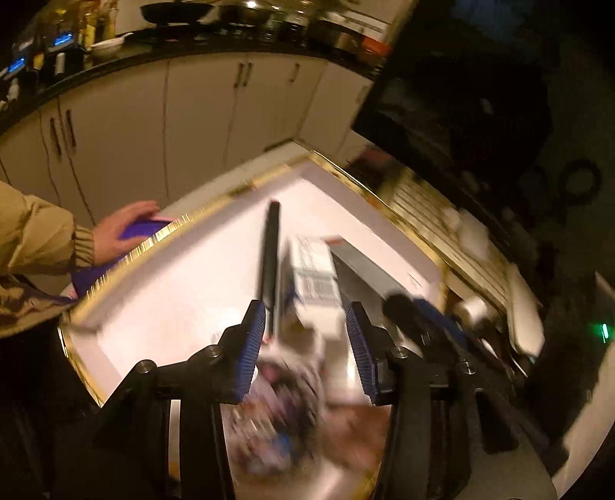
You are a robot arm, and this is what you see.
Prompt: Please determine how far apart the gold-edged tray at <184, 284> and the black marker at <270, 257> are. [mm] Roughly is fine. Reply in plain English.
Response: Close to 76mm.

Prompt: How far away does the point at <174, 293> sit from the point where this was shot, in mm? Roughly is fine. Reply in plain English.
Response: Close to 164mm.

Prompt: How far into the scene is the point at <409, 289>, counting from the camera, in mm? Roughly is fine. Reply in plain English.
Response: The depth is 263mm.

Prompt: Does the black marker at <270, 257> lie beyond 100mm of the camera?
Response: yes

Prompt: Let me check the distance from the point at <113, 287> to the point at <409, 289>. [mm] Roughly is fine. Reply in plain English.
Response: That's roughly 293mm.

Prompt: Camera distance of the gold-edged tray at <184, 284>, in mm? Roughly is fine. Reply in plain English.
Response: 171mm or so.

Prompt: is the camera less than 70mm away from the point at <173, 355>
Response: no

